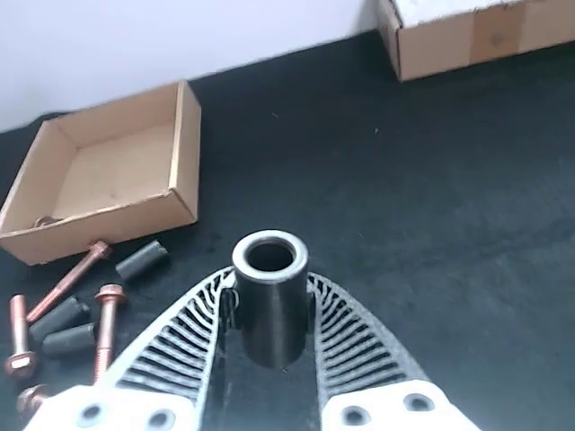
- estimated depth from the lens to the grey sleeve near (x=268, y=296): 0.103 m
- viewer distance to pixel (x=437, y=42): 0.340 m
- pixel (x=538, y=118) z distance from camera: 0.302 m
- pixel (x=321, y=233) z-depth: 0.282 m
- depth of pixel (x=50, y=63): 0.441 m
